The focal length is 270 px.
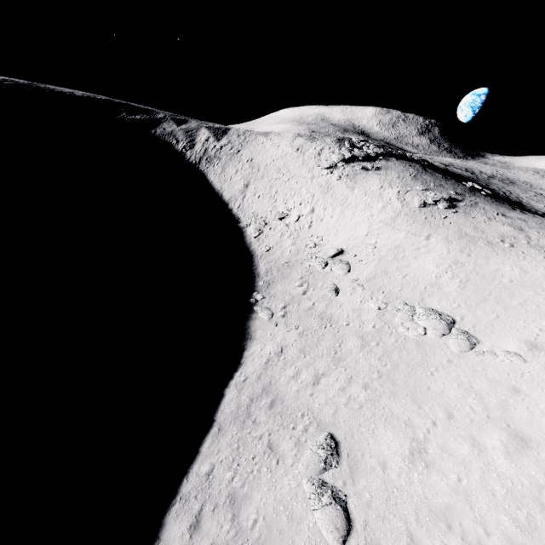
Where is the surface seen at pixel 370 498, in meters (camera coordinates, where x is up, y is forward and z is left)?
(-6.94, 8.36, -2.99)

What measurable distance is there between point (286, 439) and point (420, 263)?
17.3 metres

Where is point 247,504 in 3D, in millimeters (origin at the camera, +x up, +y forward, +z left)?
(-7198, 8453, 779)

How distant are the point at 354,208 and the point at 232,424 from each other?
1000 inches

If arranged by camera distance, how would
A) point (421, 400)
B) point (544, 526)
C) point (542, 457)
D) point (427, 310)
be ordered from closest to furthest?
point (544, 526) < point (542, 457) < point (421, 400) < point (427, 310)

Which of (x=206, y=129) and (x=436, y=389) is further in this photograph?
(x=206, y=129)

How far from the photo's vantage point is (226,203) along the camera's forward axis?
34.4 meters

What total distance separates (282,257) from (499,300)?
16567mm

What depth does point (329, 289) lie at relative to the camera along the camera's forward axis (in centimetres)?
2105

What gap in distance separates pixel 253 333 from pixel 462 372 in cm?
1123

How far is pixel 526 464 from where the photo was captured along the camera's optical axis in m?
8.45

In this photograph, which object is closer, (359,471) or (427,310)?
(359,471)

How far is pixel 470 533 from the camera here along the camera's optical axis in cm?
719

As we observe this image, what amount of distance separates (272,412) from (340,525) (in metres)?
4.78

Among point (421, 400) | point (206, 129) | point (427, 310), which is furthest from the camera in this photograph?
point (206, 129)

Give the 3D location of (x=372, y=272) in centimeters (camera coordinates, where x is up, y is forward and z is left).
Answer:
(3, 2209, -811)

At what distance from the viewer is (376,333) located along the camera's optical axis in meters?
16.0

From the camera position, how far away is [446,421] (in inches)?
411

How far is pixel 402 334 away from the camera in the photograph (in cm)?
1551

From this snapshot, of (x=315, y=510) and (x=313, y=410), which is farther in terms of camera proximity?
(x=313, y=410)

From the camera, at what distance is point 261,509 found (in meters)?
8.29

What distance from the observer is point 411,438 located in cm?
998

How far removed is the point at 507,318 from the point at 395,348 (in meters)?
6.34
